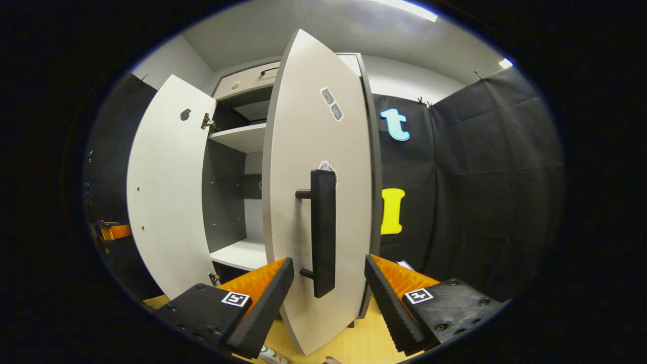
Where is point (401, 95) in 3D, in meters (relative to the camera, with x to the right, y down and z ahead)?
(0.674, -0.902, 1.098)

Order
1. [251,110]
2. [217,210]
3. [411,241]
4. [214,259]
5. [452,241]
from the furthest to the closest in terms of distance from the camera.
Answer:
[411,241] → [452,241] → [251,110] → [217,210] → [214,259]

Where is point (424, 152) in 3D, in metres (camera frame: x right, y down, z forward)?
(0.719, -0.269, 0.985)

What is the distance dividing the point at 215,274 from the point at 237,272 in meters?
0.154

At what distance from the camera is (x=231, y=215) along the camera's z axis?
1.817 feet

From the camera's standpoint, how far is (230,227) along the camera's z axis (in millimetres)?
544

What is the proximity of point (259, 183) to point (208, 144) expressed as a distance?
29.4 cm

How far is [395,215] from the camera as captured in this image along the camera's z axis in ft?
3.141

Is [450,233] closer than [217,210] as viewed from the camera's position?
No

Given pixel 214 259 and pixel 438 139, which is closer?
pixel 214 259

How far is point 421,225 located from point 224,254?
1.135 m

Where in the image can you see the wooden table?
[353,344]

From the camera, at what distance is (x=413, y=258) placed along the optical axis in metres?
0.941

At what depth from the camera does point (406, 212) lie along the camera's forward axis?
0.959 m

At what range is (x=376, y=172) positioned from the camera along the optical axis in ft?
1.073

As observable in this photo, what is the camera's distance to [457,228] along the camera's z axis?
0.729m

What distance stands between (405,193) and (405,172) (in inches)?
6.10

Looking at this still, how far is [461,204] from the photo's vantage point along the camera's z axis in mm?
734
